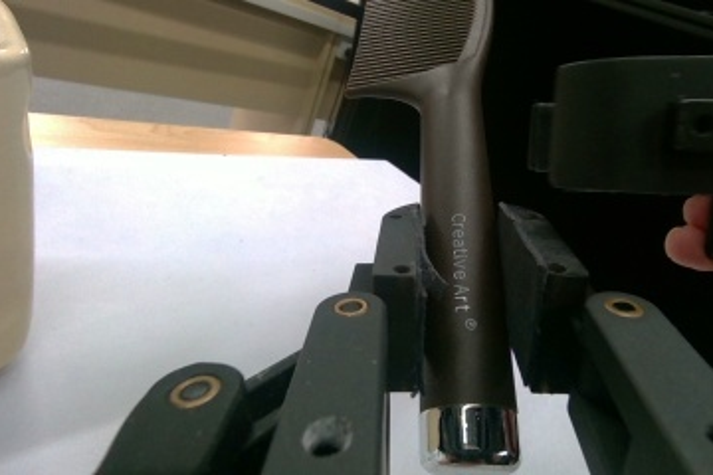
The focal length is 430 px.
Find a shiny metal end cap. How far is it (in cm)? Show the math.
Position in the image: (470, 430)
Edges: (422, 440), (517, 437)
Apparent size = sqrt((517 - 422)**2 + (440 - 437)**2) = 95 px
True size ~ 1.7 cm
Distance from the camera = focal length * true size / apparent size = 430 * 1.7 / 95 = 7.7 cm
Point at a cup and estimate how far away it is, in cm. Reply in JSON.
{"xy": [14, 171], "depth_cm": 11.4}
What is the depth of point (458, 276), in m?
0.091
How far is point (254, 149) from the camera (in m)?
0.440
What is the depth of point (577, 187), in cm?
8.0
